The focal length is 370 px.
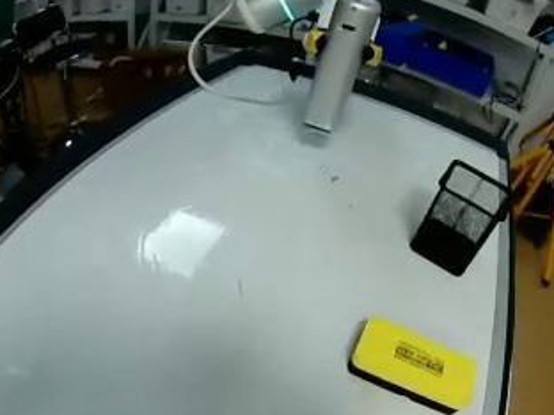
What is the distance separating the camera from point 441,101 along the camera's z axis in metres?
2.042

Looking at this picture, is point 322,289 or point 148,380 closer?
point 148,380

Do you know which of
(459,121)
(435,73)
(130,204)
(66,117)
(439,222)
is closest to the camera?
(439,222)

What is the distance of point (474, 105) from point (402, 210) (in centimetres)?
189.0

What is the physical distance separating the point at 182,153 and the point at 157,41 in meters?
2.295

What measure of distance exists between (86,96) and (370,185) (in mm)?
2492

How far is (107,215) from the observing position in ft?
1.368

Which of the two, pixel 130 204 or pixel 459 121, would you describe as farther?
pixel 459 121

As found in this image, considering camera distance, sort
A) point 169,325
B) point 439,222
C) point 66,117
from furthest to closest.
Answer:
1. point 66,117
2. point 439,222
3. point 169,325

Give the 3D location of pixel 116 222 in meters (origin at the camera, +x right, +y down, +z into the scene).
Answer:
(-0.186, 0.008, 0.408)

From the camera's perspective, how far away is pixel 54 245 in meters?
0.377

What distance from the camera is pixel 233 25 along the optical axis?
2078 millimetres

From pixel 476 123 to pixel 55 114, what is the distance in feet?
8.694

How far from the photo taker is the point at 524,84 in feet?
6.076

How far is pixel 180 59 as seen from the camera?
2082mm

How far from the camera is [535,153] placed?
1.524m

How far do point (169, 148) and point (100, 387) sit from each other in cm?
35.1

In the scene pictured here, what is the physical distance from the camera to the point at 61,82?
1761 millimetres

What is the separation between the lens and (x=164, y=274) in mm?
358

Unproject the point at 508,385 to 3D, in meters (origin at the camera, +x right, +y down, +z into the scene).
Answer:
(0.227, 0.167, 0.285)

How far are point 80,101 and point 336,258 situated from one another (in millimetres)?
2506

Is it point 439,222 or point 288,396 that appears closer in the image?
point 288,396

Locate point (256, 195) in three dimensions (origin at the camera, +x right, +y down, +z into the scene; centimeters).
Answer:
(-2.5, -1.5, 46.0)
